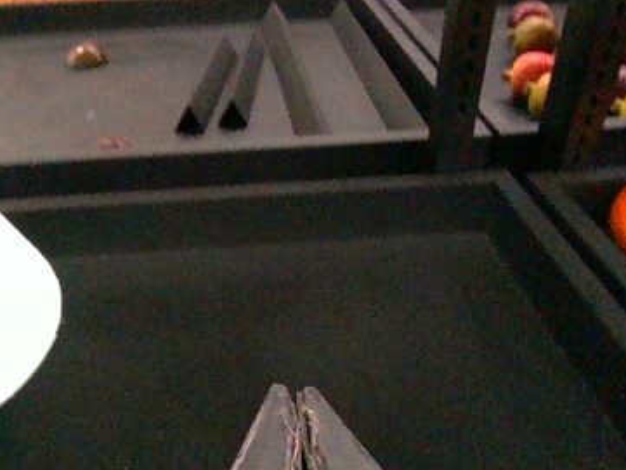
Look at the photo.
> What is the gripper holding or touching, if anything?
Nothing that can be seen.
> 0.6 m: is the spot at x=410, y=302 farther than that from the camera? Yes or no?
yes
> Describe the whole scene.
The view looks down over dark shelves or trays with raised edges, and the nearest one looks empty apart from a bright white rounded shape at the left edge of the photo. Behind it is a grey tray with angled strips and a small brownish object, and colourful fruit-like items sit on the right. Two grey gripper fingertips show at the bottom.
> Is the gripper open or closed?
The gripper looks closed, with its two fingertips together or nearly so.
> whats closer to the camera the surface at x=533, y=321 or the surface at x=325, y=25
the surface at x=533, y=321
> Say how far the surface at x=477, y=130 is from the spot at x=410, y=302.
0.302 m
